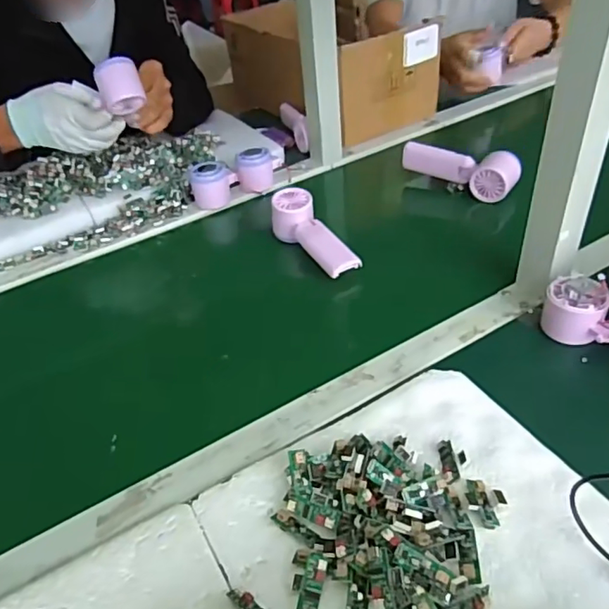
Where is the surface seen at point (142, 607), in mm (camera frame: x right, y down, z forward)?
(-113, 212, 372)

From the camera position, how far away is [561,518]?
40.0 centimetres

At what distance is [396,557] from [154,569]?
0.18 metres

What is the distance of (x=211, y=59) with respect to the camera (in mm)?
1712

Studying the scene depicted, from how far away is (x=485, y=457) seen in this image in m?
0.44

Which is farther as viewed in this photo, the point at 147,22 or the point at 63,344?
the point at 147,22

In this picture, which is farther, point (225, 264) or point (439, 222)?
point (225, 264)

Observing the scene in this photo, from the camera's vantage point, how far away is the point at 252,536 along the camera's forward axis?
16.16 inches

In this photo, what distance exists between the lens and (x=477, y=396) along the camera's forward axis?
49.2cm

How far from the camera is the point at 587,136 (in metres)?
0.49

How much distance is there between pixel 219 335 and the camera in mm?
929

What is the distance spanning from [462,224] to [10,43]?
730 millimetres

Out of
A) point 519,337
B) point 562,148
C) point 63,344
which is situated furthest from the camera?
point 63,344

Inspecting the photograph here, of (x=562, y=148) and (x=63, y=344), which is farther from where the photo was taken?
(x=63, y=344)

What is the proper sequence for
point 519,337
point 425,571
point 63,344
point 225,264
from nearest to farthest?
point 425,571 < point 519,337 < point 63,344 < point 225,264

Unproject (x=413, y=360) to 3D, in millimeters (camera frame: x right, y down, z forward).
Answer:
(109, 57, 548)

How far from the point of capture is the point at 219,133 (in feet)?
3.14

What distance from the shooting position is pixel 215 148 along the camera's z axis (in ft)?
2.96

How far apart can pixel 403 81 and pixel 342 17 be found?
1.36 meters

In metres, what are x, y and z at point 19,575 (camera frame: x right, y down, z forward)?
(-0.217, 0.207, 0.405)

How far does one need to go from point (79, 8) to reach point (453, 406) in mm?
856

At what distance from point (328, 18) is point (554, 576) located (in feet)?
2.36

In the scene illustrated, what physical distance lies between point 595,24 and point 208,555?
50.6 centimetres
